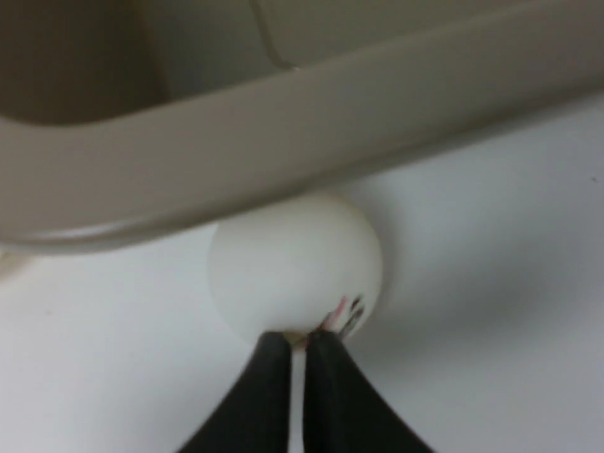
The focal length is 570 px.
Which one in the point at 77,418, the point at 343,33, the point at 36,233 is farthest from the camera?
the point at 343,33

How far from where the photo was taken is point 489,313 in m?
0.152

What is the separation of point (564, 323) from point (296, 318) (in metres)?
0.072

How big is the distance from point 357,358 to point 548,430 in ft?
0.163

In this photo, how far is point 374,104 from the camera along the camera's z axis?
0.233 feet

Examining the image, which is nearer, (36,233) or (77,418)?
(36,233)

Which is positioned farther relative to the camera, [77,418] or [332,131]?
[77,418]

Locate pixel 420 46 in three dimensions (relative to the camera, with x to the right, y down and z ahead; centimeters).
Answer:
(1.5, -2.3, 7.4)

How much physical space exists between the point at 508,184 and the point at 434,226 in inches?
1.00

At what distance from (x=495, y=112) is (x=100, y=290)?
119 mm

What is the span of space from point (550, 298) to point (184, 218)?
0.120 metres

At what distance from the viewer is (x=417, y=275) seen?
6.14 inches

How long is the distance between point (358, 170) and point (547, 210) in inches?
4.42

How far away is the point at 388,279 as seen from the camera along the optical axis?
0.156 metres

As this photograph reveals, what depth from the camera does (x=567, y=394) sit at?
0.145 metres

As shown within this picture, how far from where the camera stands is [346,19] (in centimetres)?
18.1

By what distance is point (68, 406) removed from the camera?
14.4 cm

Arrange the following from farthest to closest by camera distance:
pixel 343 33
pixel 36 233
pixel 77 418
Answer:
pixel 343 33 → pixel 77 418 → pixel 36 233

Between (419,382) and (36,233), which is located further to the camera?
(419,382)

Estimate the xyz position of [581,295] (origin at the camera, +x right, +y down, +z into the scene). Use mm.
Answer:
(74, 18, 154)

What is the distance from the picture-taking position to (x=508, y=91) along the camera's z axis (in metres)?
0.071

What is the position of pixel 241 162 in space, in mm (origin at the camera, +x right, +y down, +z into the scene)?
(-7, -8, 68)

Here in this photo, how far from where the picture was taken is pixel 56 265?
157 mm
